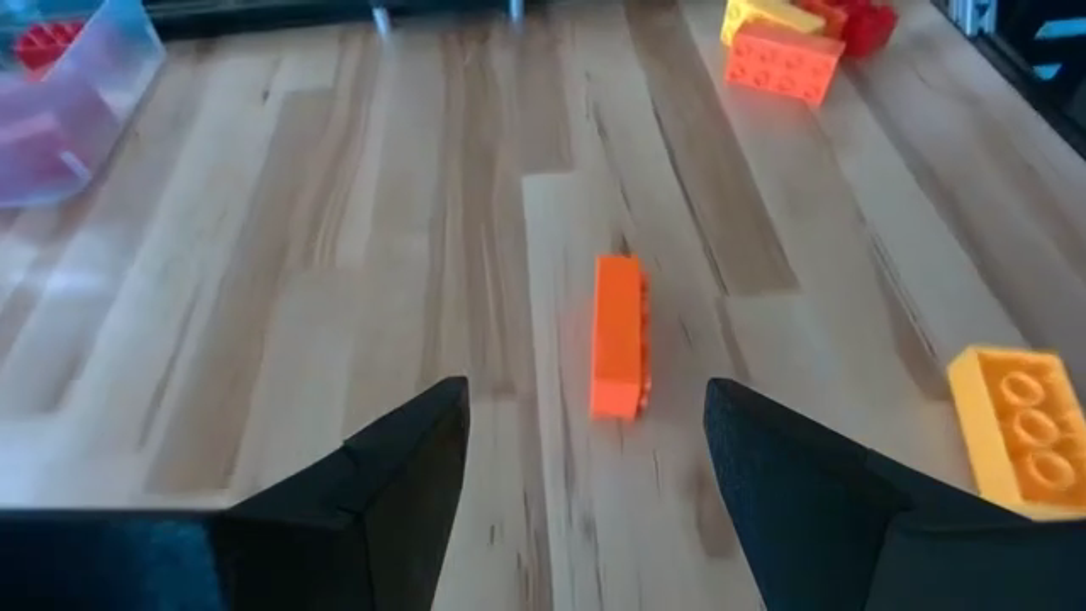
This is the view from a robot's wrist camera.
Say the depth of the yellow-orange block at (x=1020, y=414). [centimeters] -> 20.4
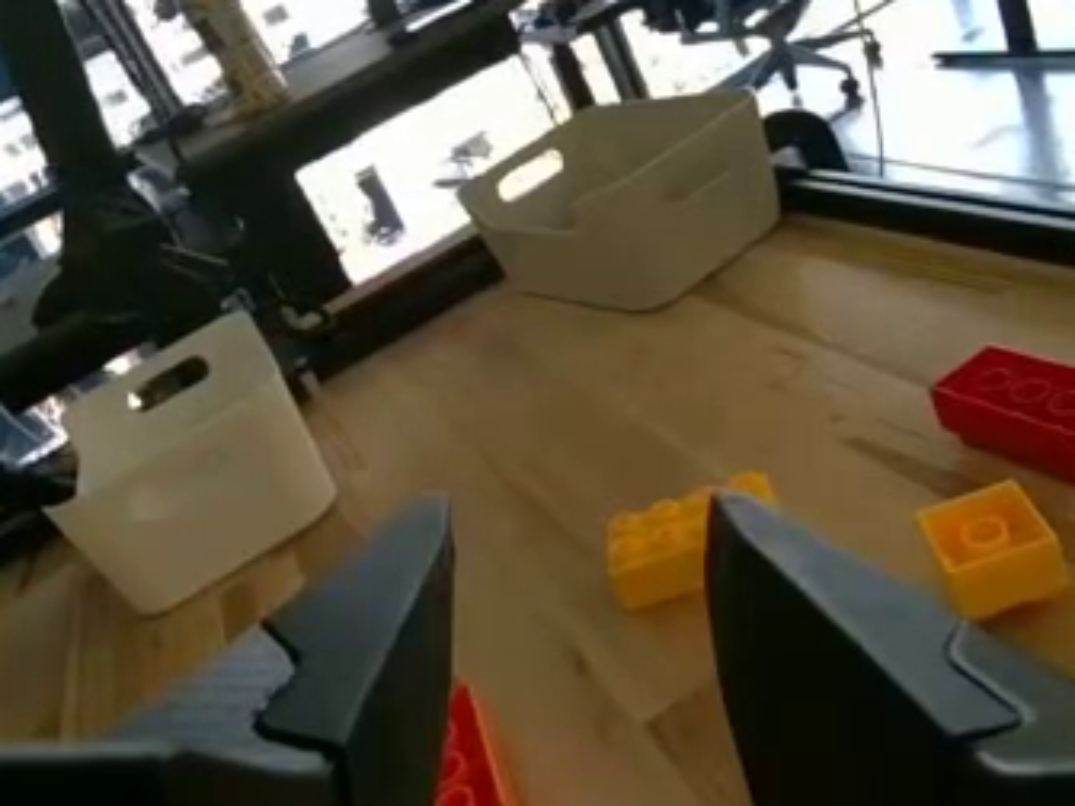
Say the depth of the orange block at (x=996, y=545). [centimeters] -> 30.3
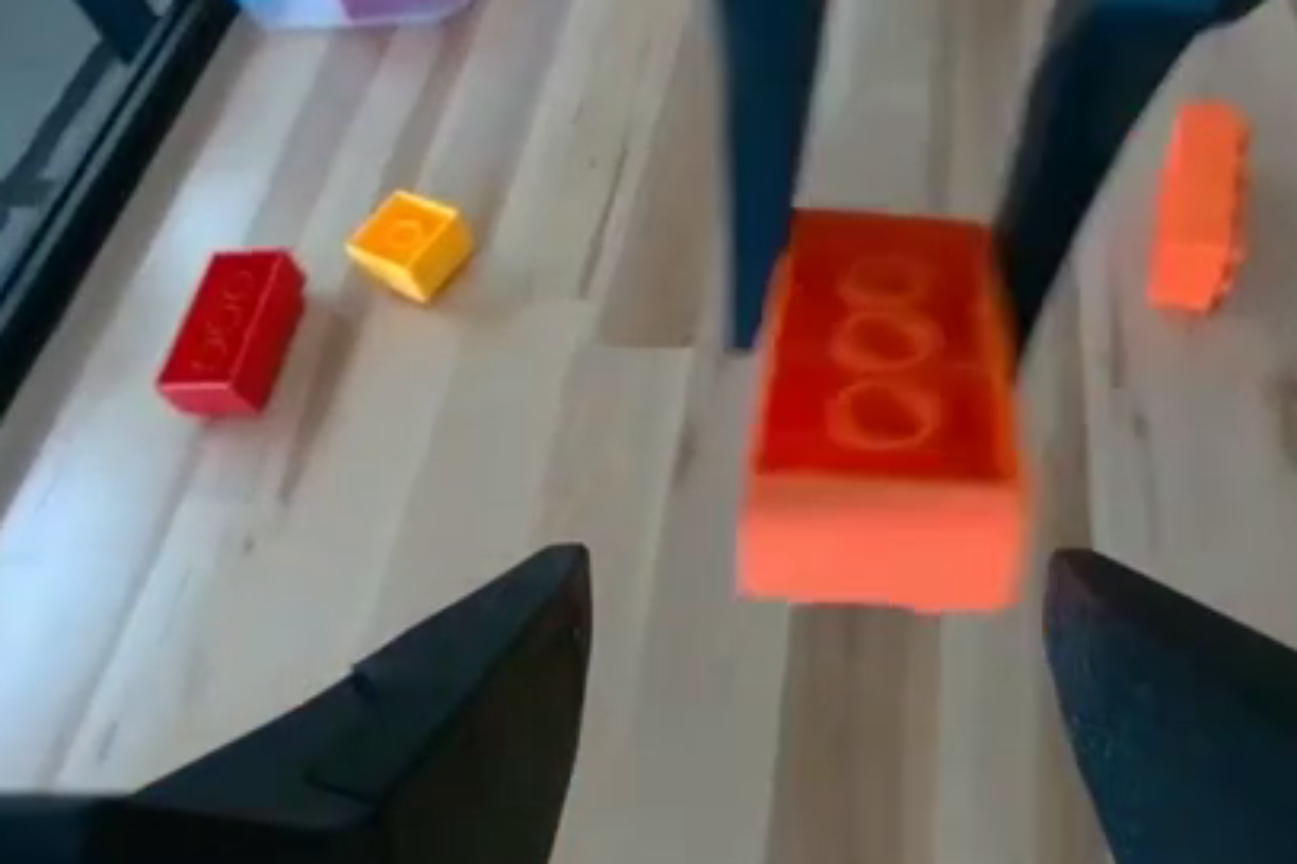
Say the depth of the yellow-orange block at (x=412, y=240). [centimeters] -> 39.3
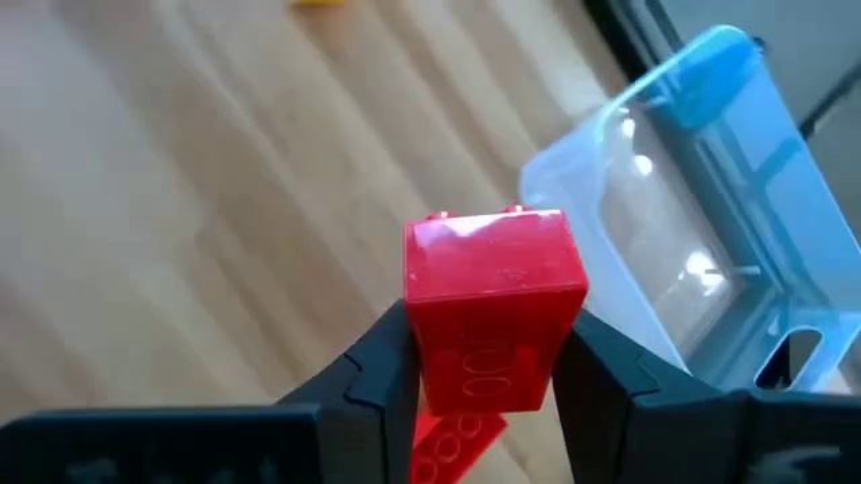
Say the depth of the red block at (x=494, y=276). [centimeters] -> 7.6
